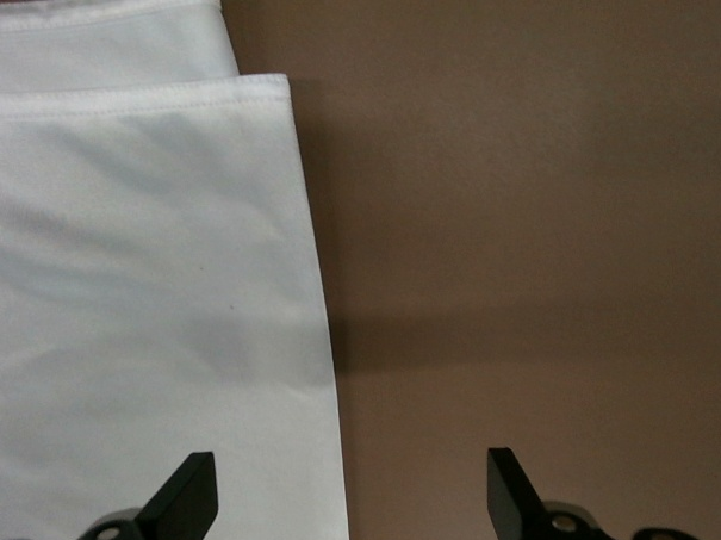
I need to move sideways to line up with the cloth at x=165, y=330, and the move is 4.0 inches left.
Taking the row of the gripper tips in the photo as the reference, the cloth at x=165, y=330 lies above it.
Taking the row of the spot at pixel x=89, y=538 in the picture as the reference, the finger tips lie above it.
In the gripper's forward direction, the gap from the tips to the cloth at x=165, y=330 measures 3.1 inches.
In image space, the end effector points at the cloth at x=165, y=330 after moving up.
